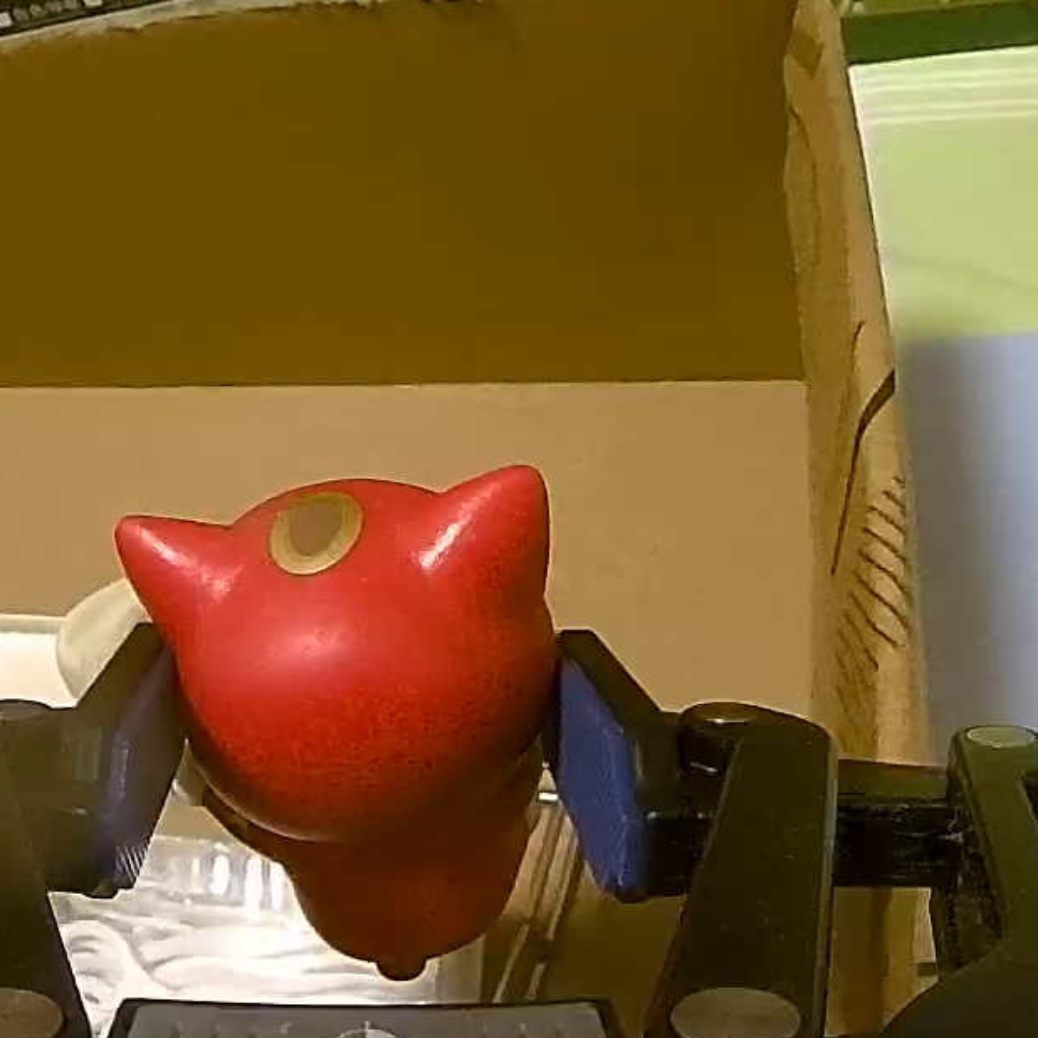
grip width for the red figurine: 3.6 cm
